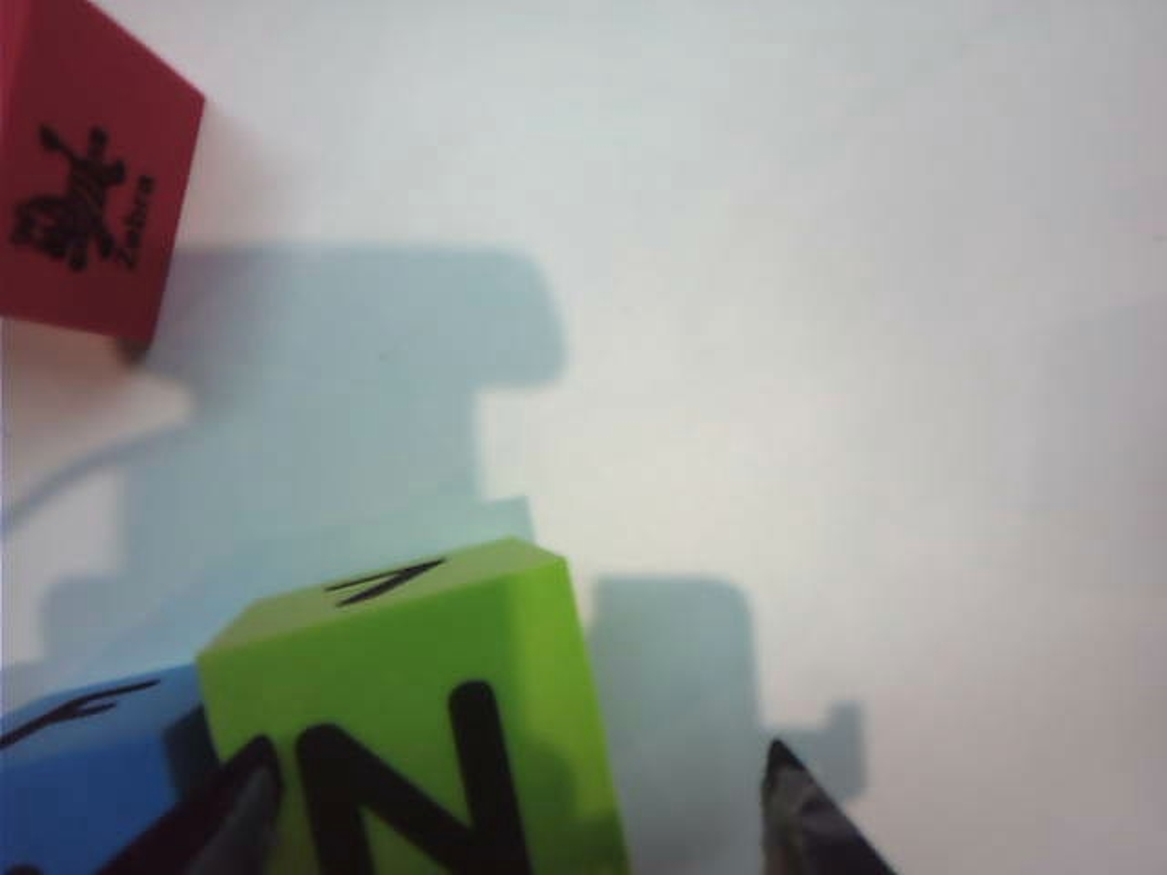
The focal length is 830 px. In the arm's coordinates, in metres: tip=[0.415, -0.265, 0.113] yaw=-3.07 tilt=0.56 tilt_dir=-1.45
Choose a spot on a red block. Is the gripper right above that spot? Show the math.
Red block: at (99, 119)
Spot straight below the gripper: (533, 727)
Error right in the image ~ -0.074 m
Error up in the image ~ 0.089 m
Image right, in the arm's axes = (cos(yaw), sin(yaw)) = (cos(-3.07), sin(-3.07)) = (-0.997, -0.072)
Image up, in the arm's axes = (-sin(yaw), cos(yaw)) = (0.072, -0.997)
Move = error right * image right + error up * image up = -0.074 * (-0.997, -0.072) + 0.089 * (0.072, -0.997) = (0.080, -0.083) m
New position = tip + move = (0.415, -0.265) + (0.080, -0.083) = (0.495, -0.348) m
Distance to move = sqrt(0.080**2 + (-0.083)**2) = 0.115 m
Lined up (within 0.02 m)? 0.115 >= 0.02, so no
